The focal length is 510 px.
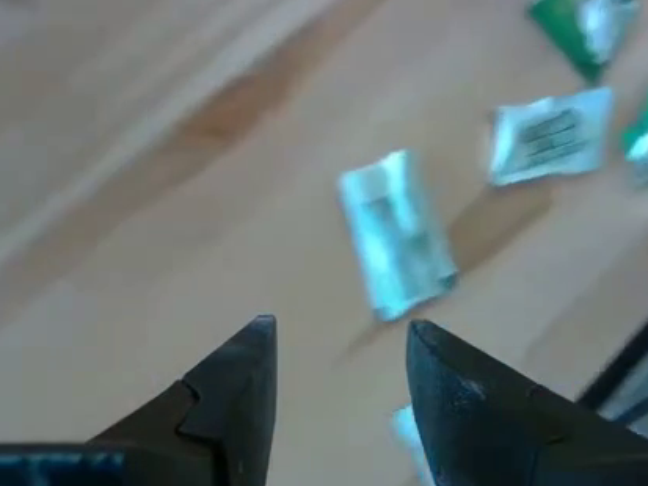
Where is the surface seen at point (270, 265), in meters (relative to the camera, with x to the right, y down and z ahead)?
(-0.018, 0.008, 0.174)

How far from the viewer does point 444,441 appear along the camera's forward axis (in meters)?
0.085

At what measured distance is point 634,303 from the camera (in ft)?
0.879

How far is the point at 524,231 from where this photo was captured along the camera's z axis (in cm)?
22.3

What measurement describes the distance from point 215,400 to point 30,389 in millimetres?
111

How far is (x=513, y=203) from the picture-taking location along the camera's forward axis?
0.216 meters

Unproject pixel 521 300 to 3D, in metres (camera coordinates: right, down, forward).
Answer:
(0.088, 0.026, 0.231)

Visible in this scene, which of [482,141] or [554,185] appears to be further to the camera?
[554,185]

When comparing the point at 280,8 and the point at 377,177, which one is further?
the point at 377,177

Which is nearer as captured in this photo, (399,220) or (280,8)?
(280,8)

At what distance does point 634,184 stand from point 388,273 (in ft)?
0.467

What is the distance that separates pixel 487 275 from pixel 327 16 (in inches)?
4.82

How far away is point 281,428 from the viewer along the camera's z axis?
189 mm

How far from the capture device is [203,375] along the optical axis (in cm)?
7.6

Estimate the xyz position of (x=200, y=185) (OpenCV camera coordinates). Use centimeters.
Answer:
(-3.9, -1.8, 15.8)

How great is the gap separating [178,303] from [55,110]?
0.067 m

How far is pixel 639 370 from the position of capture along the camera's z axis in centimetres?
27.5

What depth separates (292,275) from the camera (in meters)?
0.178

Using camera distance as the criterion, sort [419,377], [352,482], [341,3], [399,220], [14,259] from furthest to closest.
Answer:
[352,482] > [399,220] > [341,3] > [14,259] > [419,377]

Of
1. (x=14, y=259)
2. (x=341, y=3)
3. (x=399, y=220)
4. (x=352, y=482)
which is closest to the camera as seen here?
(x=14, y=259)

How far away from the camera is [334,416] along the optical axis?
0.653 ft

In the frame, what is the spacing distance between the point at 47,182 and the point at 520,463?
0.442 feet

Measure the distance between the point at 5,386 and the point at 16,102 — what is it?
0.082m
